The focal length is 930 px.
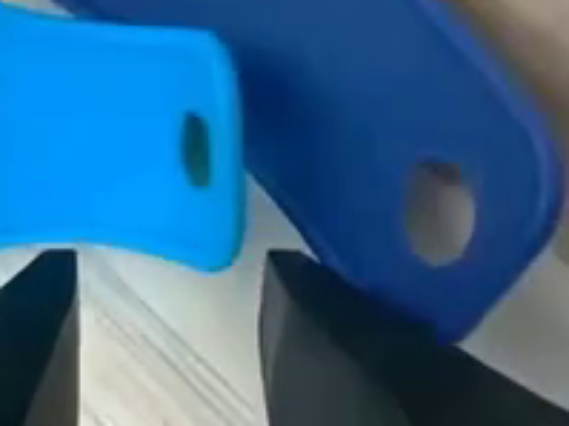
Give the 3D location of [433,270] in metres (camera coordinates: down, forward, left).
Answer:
(0.006, 0.101, -0.014)

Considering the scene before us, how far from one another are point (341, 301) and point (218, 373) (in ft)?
0.15

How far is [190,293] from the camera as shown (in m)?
0.13

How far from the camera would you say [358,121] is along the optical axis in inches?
4.18

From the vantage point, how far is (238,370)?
0.13 metres

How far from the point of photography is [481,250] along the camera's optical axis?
97mm

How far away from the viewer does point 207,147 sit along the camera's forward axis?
0.12 m

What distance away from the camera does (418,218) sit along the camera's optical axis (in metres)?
0.10

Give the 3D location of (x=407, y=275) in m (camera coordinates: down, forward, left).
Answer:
(0.006, 0.103, -0.012)

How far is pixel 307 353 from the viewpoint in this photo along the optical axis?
0.292ft

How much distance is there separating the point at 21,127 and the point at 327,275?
5.7 centimetres

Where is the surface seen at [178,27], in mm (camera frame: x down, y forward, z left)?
(-25, 122, 14)

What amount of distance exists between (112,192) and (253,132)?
0.069ft

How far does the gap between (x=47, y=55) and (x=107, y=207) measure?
24 millimetres

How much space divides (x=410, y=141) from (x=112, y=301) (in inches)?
2.34

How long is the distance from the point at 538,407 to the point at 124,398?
83 millimetres

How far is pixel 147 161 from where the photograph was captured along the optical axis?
0.12 m

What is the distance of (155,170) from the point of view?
4.60 inches
